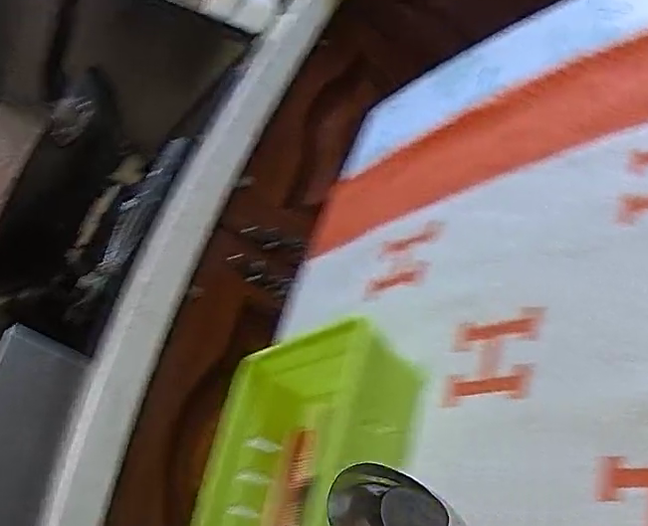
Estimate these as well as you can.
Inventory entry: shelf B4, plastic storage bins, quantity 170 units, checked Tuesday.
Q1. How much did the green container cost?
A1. I can't tell its price from the photo.

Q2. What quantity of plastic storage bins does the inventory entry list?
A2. The entry lists 170 units.

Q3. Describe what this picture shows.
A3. A tilted, slightly blurry view shows a white surface with orange-red H-like marks and a wide stripe, a green plastic container and a shiny round metal object on it, with dark reddish-brown carved wood and a cluttered dark area to the left.

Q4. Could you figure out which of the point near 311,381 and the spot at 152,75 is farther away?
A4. The spot at 152,75

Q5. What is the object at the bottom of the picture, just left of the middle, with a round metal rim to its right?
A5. It is a bright green plastic basket or bin.

